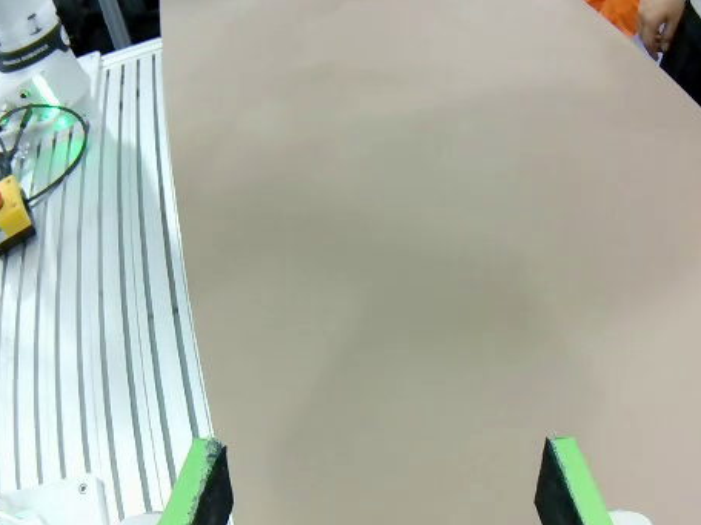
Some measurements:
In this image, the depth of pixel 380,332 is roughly 40.2 cm.
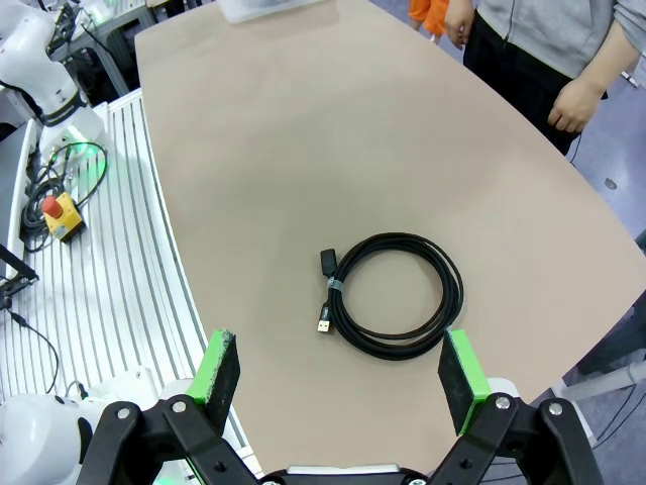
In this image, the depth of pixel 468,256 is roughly 43.1 cm.
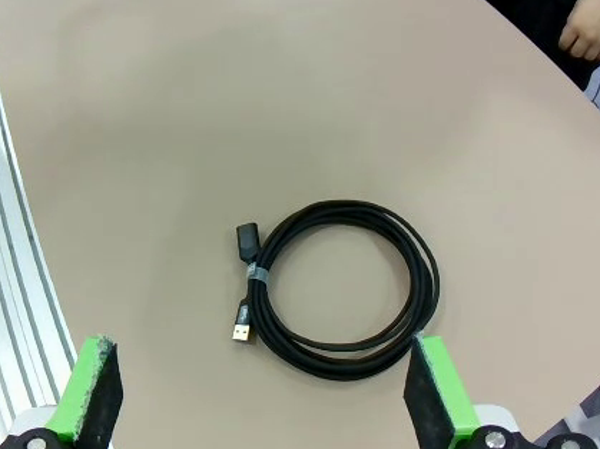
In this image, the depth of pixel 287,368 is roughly 39.0 cm.
